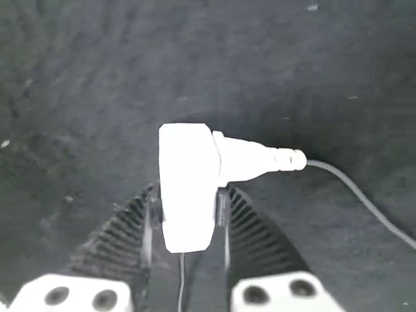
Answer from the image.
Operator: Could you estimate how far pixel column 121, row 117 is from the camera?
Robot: 4.6 inches
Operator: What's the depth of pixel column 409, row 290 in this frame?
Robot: 6.9 inches
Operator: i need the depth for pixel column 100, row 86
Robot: 4.4 inches
